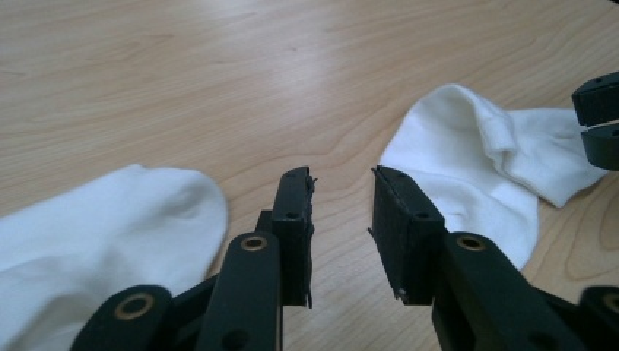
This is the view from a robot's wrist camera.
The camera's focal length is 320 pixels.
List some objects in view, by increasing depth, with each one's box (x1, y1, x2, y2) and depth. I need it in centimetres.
white sock: [0, 165, 228, 350]; 11.9 cm
white sock: [380, 85, 606, 268]; 16.7 cm

